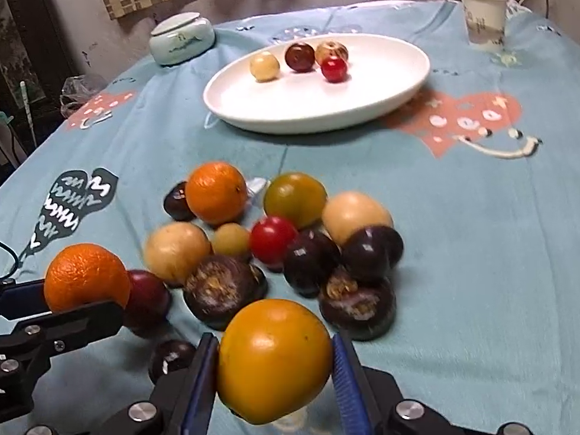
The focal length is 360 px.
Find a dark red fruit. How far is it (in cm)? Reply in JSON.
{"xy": [271, 236], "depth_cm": 21.8}
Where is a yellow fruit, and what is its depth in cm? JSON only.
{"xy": [274, 364], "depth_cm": 10.4}
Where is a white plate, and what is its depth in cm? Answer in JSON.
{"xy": [389, 70], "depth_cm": 37.6}
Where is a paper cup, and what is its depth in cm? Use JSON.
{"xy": [484, 9], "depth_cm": 34.7}
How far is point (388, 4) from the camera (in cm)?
59.3
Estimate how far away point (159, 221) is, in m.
0.297
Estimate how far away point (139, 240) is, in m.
0.283
